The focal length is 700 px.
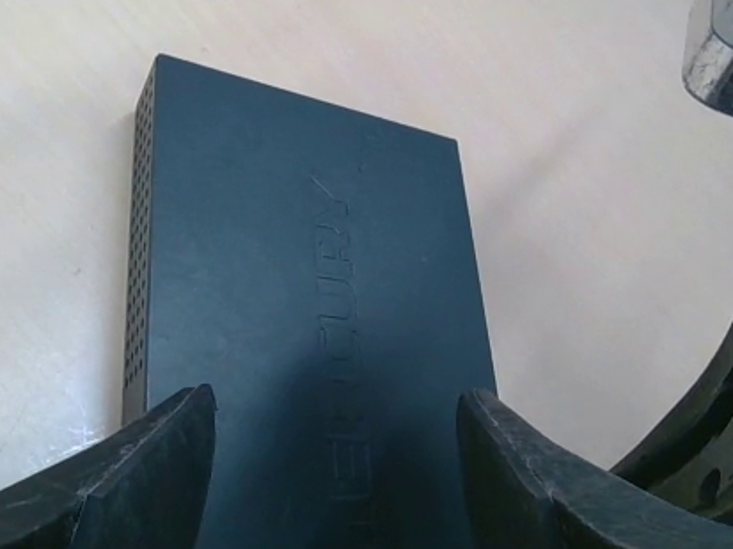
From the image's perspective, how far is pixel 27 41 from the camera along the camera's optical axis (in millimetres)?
196

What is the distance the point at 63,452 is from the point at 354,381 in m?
0.070

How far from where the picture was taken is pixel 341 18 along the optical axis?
268 mm

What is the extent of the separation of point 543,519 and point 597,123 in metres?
0.282

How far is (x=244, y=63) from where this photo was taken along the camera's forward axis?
0.234m

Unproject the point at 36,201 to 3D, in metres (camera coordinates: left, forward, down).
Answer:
(0.085, 0.178, -0.018)

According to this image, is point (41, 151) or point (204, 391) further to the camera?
point (41, 151)

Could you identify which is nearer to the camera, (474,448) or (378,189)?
(474,448)

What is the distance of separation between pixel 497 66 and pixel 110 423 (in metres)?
0.224

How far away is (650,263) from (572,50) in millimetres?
113

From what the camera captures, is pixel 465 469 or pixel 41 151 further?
pixel 41 151

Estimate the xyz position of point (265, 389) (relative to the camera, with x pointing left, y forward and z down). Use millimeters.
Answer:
(24, 161, 27)

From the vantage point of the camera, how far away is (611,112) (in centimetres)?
33.9

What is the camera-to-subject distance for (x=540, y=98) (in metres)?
0.313

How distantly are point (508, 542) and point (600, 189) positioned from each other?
239 millimetres

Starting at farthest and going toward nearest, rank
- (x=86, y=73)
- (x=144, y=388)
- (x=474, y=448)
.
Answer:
(x=86, y=73) → (x=144, y=388) → (x=474, y=448)

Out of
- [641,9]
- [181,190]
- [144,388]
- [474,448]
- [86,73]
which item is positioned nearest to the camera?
[474,448]

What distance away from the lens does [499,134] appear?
0.944ft

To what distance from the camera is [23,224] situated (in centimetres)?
17.4

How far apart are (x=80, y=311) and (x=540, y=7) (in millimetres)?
269

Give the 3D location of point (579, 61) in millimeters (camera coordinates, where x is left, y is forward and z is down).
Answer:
(-103, 343, -102)

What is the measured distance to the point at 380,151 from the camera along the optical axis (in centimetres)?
21.3

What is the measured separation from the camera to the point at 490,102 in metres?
0.293
